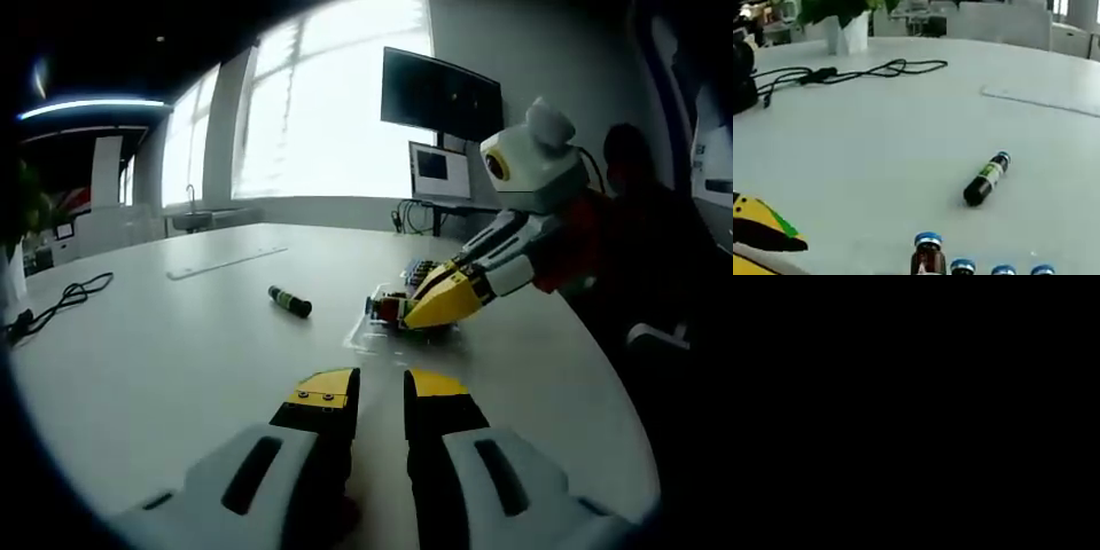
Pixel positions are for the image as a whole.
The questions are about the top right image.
point [866, 113] depth (from camera) = 38.5 centimetres.
the long power strip at [1061, 106] distance to camera = 39.3 centimetres.
lens-to-point [846, 63] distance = 69.5 centimetres.
lens-to-point [864, 146] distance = 30.2 centimetres.
farther-by point [807, 82] vs point [845, 199] = 31.2 centimetres.
point [945, 174] vs point [998, 233] nearer camera = Point [998, 233].
